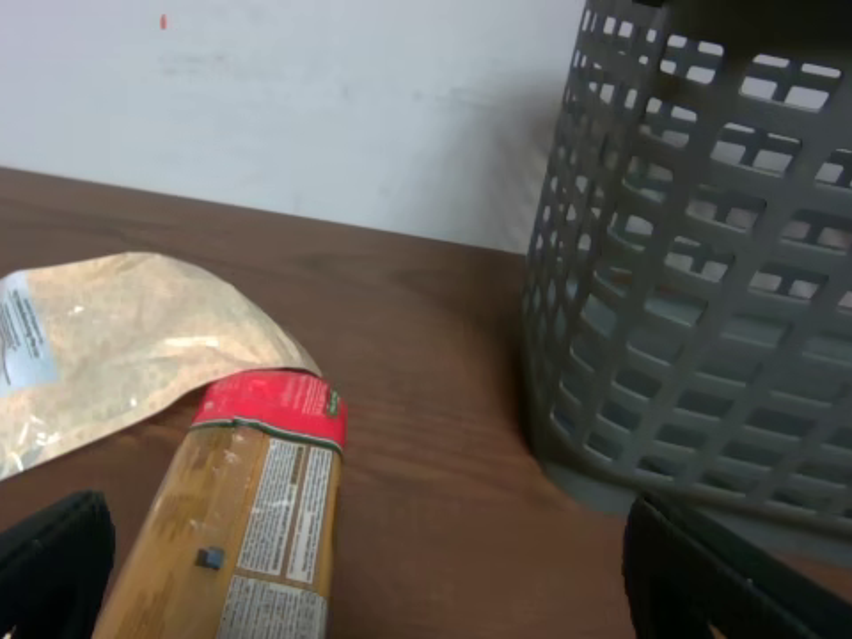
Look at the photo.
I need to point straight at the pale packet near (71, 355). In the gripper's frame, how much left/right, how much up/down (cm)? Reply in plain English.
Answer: Shift 15.6 cm left and 8.6 cm down.
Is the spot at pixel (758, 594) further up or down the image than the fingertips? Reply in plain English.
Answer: In the image, the spot at pixel (758, 594) appears further down.
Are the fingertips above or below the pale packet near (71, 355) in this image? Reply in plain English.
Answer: In the image, the fingertips are below the pale packet near (71, 355).
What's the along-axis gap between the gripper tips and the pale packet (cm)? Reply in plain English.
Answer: 20.7 cm ahead.
